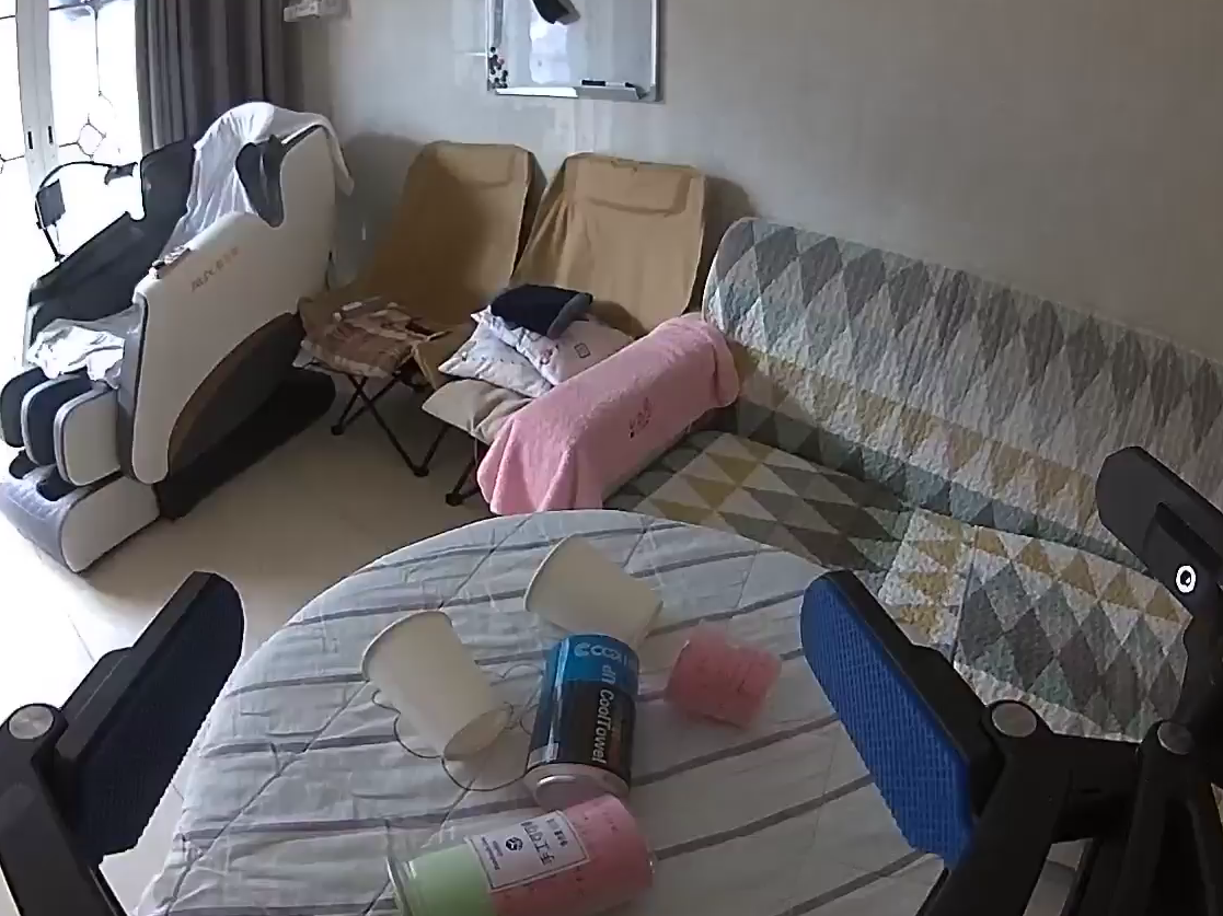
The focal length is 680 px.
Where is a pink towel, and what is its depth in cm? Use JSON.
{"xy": [601, 425], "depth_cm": 114.1}
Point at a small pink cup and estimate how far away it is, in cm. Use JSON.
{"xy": [724, 682], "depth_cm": 39.9}
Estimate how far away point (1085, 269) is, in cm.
104.2
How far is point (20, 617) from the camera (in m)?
1.312
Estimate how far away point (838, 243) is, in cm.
138.0
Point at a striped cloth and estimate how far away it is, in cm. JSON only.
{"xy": [791, 884], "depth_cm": 29.5}
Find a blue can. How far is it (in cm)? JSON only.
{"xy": [584, 735], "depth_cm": 35.6}
